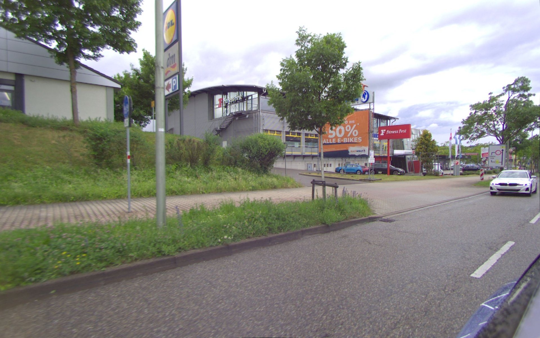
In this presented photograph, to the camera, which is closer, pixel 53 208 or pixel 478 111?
pixel 53 208

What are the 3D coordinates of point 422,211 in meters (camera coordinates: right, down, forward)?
(5.46, 1.52, 9.75)

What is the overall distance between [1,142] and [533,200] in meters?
23.6

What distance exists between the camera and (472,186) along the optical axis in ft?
66.4

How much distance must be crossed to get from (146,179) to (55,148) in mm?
4344

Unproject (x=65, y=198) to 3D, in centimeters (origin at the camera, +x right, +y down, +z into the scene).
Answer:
(-647, 101, 901)

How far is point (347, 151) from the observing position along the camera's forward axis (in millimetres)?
24511

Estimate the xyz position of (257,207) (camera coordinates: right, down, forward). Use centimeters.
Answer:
(-21, 100, 694)

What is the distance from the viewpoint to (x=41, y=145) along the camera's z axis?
12429 mm

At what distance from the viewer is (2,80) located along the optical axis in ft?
56.3

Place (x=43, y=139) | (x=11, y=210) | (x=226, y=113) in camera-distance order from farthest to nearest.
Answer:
(x=226, y=113) > (x=43, y=139) > (x=11, y=210)

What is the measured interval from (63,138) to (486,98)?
33.2m

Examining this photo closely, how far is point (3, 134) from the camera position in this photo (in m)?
12.1

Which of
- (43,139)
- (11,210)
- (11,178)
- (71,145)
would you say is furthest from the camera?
(43,139)

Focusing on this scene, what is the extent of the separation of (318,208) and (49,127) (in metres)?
14.2

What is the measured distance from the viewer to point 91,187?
9.79 metres

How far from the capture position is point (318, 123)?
8.22 metres

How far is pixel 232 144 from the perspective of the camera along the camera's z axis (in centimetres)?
1664

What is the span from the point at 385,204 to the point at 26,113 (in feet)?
65.7

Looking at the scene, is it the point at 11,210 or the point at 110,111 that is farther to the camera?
the point at 110,111

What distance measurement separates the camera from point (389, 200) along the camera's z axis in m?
11.8

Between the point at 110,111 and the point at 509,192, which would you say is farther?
the point at 110,111

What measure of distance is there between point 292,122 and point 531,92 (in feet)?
96.2
